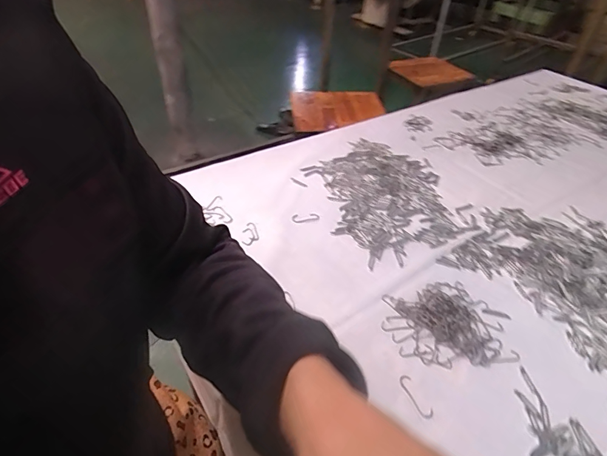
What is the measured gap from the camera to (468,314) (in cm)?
47.8

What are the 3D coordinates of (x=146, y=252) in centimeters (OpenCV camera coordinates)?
(-10.0, 1.6, 25.3)

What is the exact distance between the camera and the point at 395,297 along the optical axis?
19.49 inches

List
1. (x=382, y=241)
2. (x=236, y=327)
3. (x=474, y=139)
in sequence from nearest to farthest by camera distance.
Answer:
(x=236, y=327), (x=382, y=241), (x=474, y=139)

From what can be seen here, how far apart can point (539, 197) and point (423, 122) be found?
30.2 cm

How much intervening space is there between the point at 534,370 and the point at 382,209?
0.974 ft

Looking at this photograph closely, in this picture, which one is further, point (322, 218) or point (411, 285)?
point (322, 218)

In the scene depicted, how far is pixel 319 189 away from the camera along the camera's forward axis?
666 millimetres

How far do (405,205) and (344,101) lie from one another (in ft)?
2.542

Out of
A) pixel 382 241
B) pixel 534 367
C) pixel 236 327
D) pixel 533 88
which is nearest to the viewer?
pixel 236 327

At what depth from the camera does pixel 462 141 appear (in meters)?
0.806

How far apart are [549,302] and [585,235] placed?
0.564ft

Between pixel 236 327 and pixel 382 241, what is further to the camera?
pixel 382 241

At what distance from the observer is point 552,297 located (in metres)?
0.506

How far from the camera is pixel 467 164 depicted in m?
0.745

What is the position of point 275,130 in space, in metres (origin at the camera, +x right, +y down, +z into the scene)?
(-0.163, -0.577, 2.331)

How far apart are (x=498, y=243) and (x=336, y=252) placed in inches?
9.56

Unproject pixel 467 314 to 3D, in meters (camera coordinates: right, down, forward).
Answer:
(0.198, 0.104, 0.478)

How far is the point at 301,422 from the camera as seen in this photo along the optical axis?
16.4 cm

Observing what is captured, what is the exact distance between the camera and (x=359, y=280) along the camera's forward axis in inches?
20.56

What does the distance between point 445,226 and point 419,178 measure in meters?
0.126

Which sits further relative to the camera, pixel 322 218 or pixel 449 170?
pixel 449 170

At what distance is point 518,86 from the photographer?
3.471 feet
